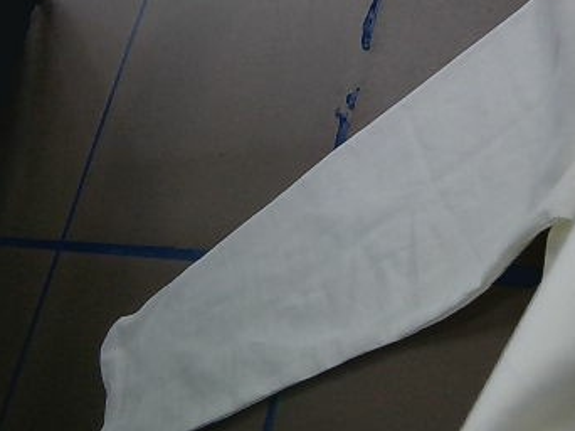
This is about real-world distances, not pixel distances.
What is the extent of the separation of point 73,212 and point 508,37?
20.83 inches

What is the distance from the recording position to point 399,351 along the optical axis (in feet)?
1.302

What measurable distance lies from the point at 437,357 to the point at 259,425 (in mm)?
137

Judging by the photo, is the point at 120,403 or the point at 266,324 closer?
the point at 266,324

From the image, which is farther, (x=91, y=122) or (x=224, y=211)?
(x=91, y=122)

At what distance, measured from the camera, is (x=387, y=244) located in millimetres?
428

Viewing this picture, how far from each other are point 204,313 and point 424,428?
0.727 feet

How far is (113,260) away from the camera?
0.696m

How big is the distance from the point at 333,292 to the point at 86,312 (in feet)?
1.059

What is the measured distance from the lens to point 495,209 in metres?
0.376

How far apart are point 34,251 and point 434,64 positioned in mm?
551

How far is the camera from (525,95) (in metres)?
0.383

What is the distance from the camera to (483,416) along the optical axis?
241 millimetres

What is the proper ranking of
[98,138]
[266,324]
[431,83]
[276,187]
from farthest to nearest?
[98,138] → [276,187] → [266,324] → [431,83]

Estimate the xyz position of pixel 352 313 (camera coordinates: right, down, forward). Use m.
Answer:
(0.036, 0.054, 0.433)

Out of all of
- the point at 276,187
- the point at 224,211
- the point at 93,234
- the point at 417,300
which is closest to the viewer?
the point at 417,300

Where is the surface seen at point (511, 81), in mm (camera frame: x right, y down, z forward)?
(117, -70, 393)

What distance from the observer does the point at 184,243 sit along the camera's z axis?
608 mm

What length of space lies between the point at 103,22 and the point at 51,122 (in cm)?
13.4

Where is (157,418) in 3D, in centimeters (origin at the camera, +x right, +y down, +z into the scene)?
(-8.7, 13.6, 55.1)

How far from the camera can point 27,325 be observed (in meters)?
0.795

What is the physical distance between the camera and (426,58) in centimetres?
45.2

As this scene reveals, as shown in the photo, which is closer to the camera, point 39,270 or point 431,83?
point 431,83
